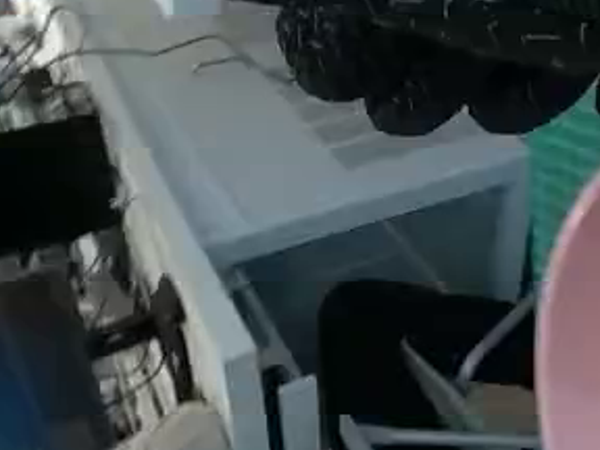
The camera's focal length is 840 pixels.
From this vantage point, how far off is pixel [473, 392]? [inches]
45.3 inches
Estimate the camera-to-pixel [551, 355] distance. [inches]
7.0 inches
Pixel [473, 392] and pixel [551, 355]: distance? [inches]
39.8 inches
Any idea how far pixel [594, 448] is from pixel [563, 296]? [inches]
1.5 inches
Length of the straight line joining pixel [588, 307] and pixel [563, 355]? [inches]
0.5 inches
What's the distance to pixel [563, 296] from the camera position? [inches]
6.7 inches
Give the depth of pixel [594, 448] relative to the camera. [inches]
7.2 inches
